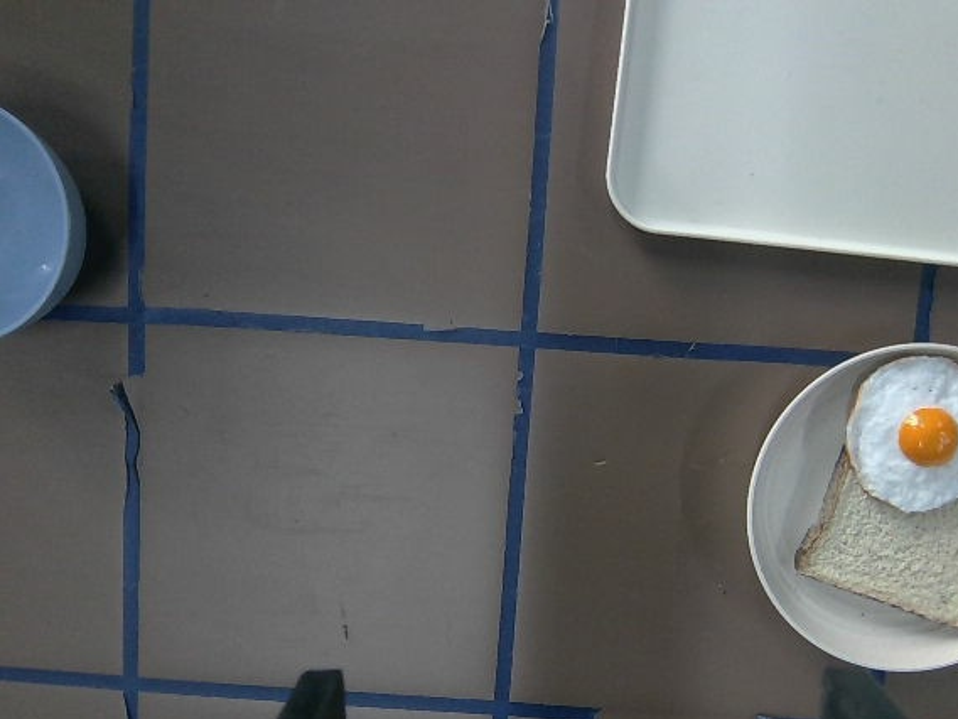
Q1. To bring the fried egg @ <925, 422> within the gripper's grasp, should the gripper travel toward the camera image's right side?
A1. yes

Q2. Would a small leftward shift of the gripper, as seen by the wrist camera, take it away from or toward the fried egg @ <925, 422>?
A2. away from

